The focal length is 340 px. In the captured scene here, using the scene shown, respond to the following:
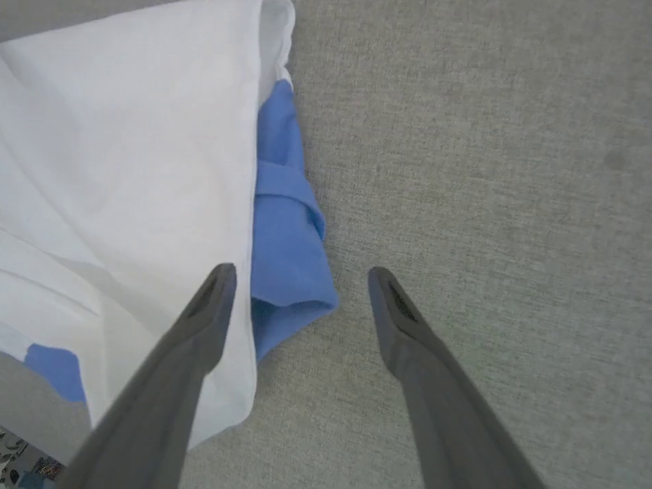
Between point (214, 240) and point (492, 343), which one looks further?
point (214, 240)

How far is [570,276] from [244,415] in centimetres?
13.8

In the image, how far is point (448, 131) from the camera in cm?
13.4

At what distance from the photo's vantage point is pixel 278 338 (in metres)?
0.139

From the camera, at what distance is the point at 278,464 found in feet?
0.496

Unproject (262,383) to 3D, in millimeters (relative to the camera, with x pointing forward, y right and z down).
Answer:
(151, -29, 64)

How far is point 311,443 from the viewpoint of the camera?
0.484ft

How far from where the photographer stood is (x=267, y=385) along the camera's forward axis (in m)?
0.151

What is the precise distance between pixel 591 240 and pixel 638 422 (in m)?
0.064

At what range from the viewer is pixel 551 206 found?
12.6 cm

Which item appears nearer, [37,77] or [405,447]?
[405,447]

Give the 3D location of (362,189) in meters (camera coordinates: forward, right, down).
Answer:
(0.140, 0.015, -0.023)

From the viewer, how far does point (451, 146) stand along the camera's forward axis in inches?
5.26

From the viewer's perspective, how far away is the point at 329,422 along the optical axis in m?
0.146

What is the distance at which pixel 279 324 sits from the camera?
140mm

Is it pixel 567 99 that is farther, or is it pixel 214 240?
pixel 214 240

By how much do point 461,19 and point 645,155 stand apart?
0.269ft

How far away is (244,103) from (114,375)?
0.142m

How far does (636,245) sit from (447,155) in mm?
68

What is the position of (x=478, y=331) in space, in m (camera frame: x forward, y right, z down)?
(0.131, 0.056, 0.032)

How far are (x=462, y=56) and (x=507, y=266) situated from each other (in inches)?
3.26
